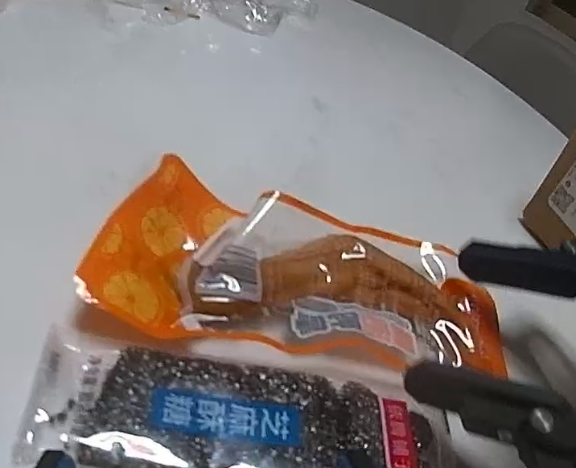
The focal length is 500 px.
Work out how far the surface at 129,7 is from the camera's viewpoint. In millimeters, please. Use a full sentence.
Looking through the camera, the surface at 129,7 is about 427mm away.
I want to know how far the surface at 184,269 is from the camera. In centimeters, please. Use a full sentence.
From where the picture was taken, the surface at 184,269 is about 16.9cm away.
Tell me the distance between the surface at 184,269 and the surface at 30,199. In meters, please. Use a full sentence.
Between the surface at 184,269 and the surface at 30,199, the distance is 0.084m.
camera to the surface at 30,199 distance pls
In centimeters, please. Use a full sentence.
Measured from the camera, the surface at 30,199 is 19.3cm away.
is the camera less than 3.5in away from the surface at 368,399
No
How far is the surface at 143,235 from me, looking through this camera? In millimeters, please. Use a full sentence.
The surface at 143,235 is at a depth of 167mm.
